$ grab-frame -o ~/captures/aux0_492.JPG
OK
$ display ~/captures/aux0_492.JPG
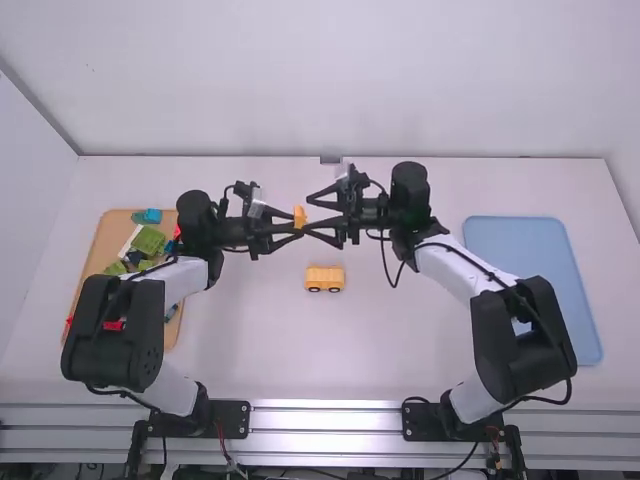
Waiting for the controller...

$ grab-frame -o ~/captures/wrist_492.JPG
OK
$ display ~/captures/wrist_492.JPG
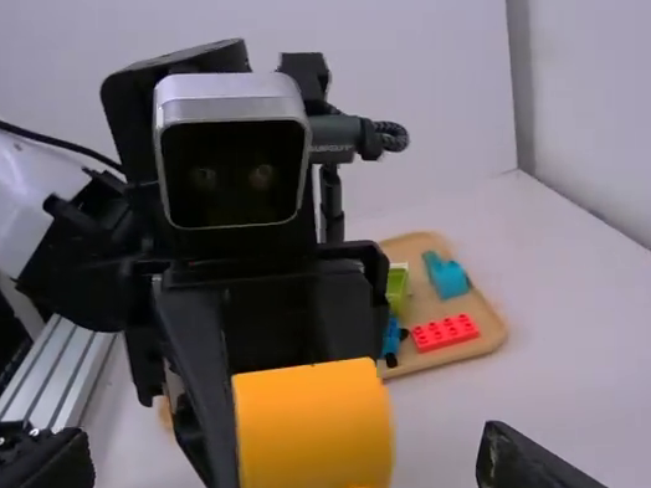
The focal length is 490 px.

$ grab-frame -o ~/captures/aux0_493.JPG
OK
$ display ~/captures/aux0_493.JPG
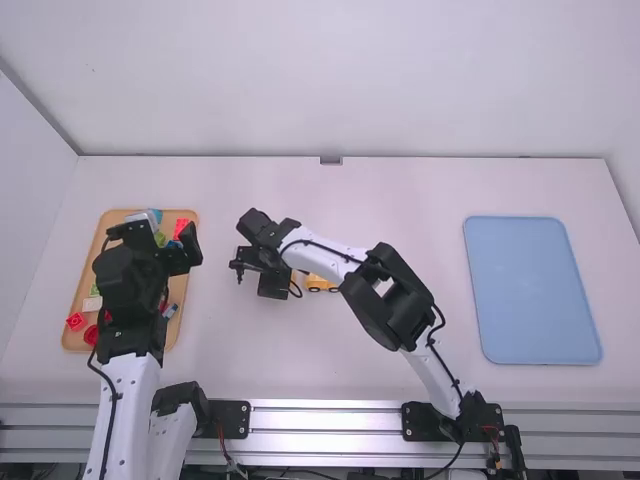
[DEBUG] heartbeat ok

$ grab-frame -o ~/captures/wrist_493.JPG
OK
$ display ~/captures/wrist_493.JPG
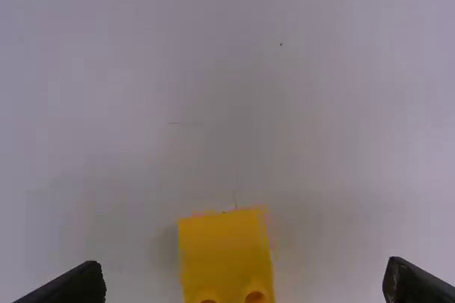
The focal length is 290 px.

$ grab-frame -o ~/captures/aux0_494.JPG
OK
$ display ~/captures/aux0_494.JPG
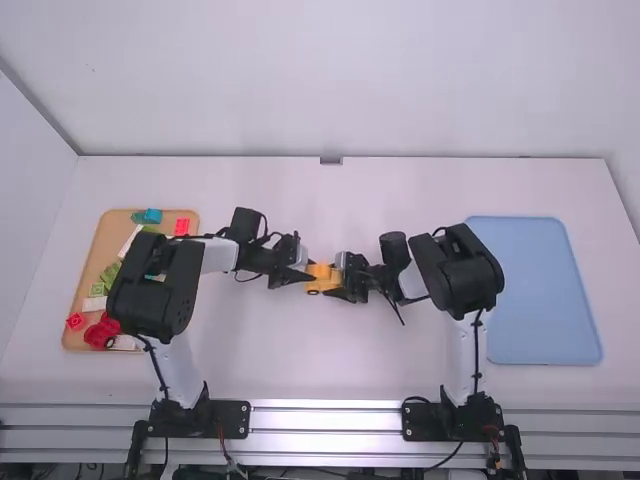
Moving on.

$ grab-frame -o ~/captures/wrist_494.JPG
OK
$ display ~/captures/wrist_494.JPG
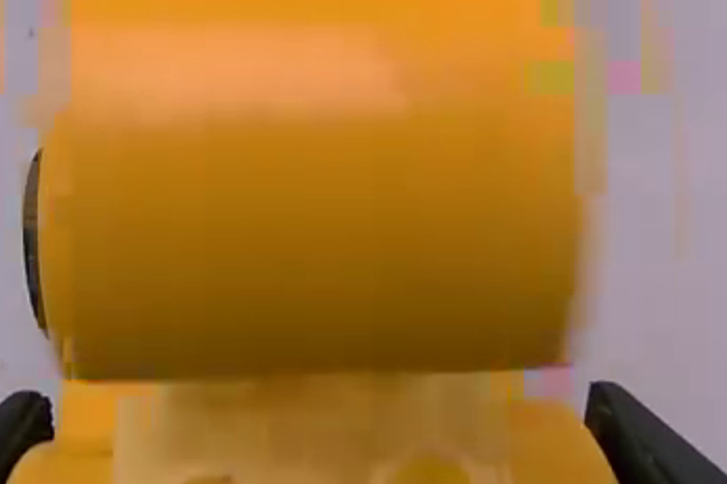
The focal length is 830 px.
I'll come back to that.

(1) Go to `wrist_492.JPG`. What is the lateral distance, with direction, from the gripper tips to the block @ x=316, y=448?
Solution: Best guess: 0.3 inches right.
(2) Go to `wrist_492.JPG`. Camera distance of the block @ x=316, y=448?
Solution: Roughly 3.8 inches from the viewpoint.
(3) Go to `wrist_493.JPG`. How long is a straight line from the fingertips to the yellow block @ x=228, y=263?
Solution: roughly 0.3 inches
